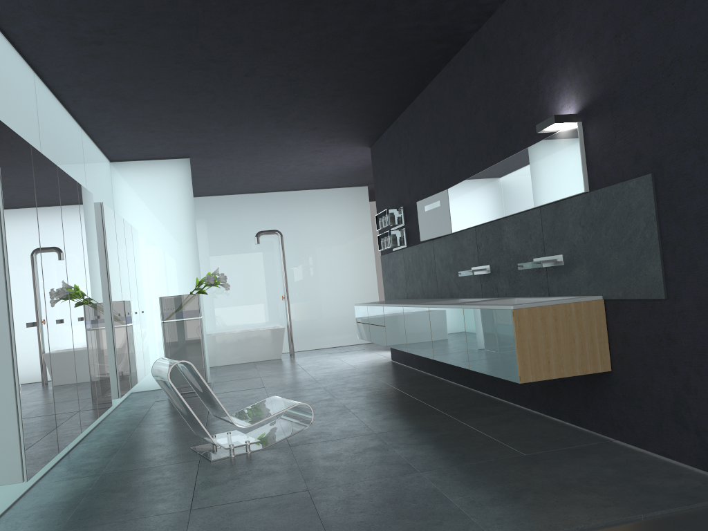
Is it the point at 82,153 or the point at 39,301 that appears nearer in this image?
the point at 39,301

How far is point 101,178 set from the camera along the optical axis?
9166 millimetres

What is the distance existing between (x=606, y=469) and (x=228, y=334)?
32.4 feet

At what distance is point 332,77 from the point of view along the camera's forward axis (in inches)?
280

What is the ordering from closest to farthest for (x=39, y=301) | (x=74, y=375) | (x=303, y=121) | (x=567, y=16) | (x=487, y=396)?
(x=39, y=301) < (x=567, y=16) < (x=74, y=375) < (x=487, y=396) < (x=303, y=121)

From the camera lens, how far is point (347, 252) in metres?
14.6

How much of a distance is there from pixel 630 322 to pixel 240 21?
4.10m

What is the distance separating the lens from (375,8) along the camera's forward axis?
547 centimetres

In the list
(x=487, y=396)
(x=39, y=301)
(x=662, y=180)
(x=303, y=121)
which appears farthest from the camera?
(x=303, y=121)

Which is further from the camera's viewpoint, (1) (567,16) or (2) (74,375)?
(2) (74,375)

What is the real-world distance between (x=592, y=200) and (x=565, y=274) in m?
0.72

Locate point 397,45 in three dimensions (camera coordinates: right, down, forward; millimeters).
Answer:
(455, -2420, 6351)

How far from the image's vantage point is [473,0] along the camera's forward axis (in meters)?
5.50

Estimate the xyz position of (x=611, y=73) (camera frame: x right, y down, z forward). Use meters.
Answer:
(1.77, -1.41, 4.21)

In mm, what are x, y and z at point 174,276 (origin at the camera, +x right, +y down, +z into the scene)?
(-2963, -32, 10122)

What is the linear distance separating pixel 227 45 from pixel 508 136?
284 cm

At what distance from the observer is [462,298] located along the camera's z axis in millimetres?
7177

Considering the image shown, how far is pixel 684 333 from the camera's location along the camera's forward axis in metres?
3.77

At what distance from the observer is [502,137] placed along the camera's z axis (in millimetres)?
5886

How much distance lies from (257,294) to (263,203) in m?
2.11

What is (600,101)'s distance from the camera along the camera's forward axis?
172 inches

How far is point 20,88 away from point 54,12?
978 mm
